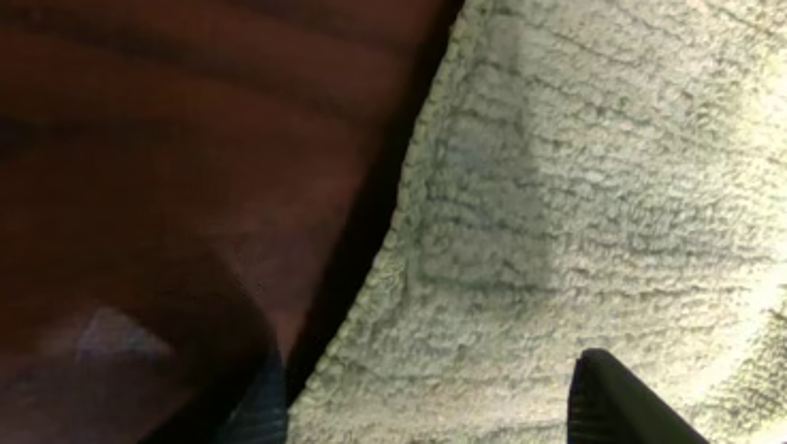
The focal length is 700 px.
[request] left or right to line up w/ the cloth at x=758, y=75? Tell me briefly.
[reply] Should be right.
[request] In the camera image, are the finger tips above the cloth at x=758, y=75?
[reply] No.
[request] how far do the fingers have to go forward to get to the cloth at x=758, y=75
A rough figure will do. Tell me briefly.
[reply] About 6 centimetres.
